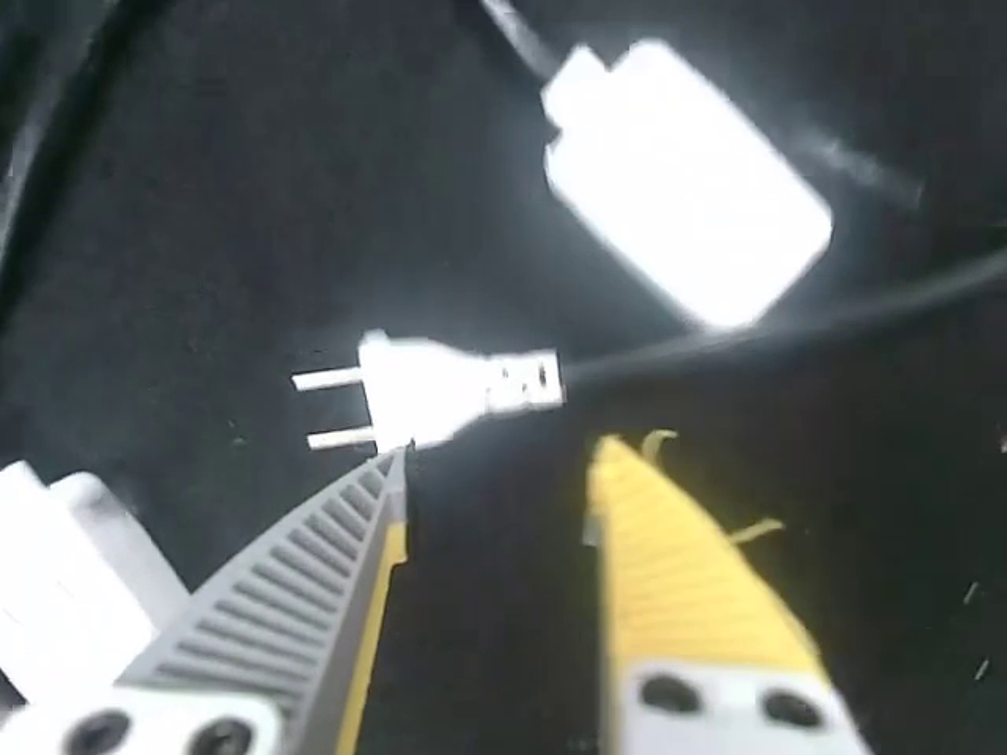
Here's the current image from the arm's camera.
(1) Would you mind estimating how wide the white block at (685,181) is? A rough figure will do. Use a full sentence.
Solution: To fit around the white block at (685,181), the fingers should spread 4 cm.
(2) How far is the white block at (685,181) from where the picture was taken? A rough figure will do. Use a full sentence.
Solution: The white block at (685,181) has a depth from the camera of 14 cm.
